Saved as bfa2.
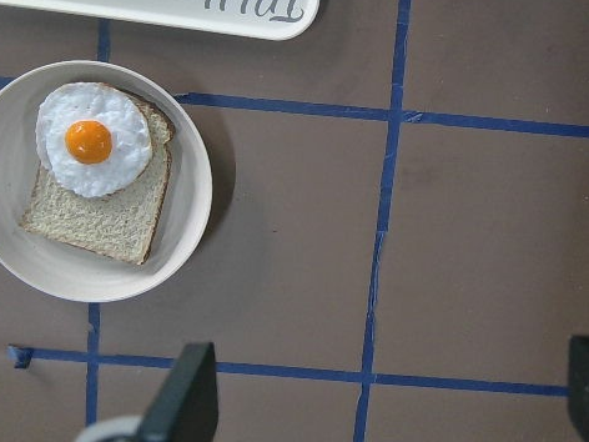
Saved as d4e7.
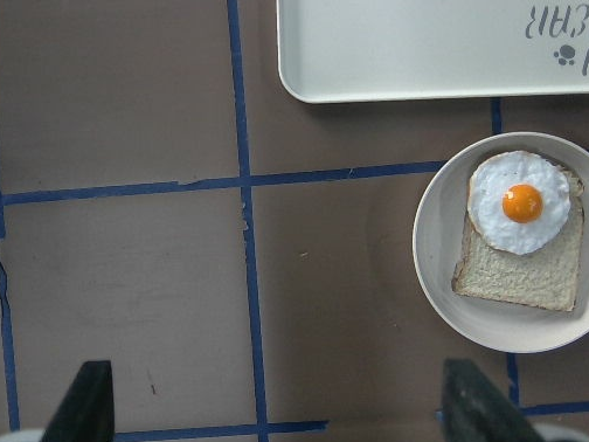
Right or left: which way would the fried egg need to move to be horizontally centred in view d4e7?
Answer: left
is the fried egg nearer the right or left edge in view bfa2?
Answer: left
